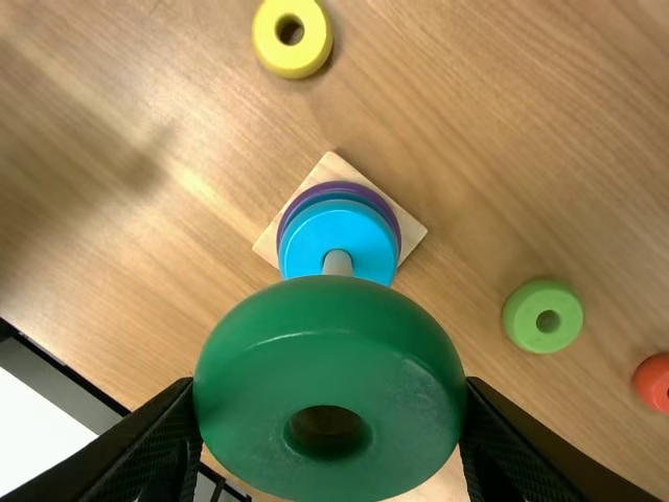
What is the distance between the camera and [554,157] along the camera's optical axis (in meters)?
0.270

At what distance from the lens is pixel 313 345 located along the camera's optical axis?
0.249 ft

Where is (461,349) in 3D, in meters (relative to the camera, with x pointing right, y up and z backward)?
(0.101, -0.073, -0.305)

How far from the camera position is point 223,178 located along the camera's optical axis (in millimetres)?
279

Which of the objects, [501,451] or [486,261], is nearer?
[501,451]

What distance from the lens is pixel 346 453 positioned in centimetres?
9.0

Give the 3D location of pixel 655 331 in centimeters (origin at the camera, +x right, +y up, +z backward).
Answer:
(24.4, -5.8, -29.8)

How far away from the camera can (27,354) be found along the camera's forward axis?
13.62 inches

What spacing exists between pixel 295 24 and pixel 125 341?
0.257 meters

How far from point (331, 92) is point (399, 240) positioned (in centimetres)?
10.6

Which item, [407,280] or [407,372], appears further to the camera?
[407,280]

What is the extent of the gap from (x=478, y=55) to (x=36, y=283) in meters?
0.350

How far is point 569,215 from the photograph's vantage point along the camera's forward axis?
0.279 metres

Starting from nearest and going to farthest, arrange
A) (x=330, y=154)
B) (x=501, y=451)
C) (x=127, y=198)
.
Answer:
(x=501, y=451)
(x=330, y=154)
(x=127, y=198)

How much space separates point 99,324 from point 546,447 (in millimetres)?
321

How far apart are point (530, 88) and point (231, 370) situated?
0.268m

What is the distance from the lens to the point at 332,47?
257 mm

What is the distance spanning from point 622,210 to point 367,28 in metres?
0.212

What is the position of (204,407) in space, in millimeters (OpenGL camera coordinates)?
(-26, -32, -84)

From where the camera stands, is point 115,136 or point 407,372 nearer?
point 407,372

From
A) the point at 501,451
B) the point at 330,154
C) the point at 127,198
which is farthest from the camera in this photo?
the point at 127,198

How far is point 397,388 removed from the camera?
0.259ft

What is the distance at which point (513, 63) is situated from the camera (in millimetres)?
257
